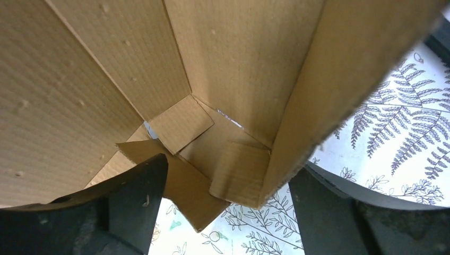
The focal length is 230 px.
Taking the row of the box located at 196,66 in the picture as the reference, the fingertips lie below it.
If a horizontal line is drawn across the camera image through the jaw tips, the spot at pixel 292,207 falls below it.
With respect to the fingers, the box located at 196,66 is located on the left.
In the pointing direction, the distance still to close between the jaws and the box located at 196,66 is 5.6 cm.
